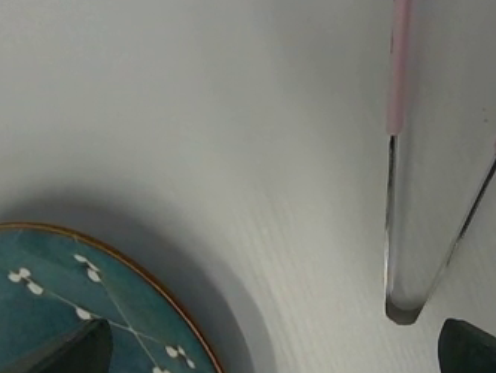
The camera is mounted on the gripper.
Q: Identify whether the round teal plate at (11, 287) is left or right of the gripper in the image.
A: left
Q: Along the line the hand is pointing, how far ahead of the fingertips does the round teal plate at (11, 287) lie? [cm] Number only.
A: 11.2
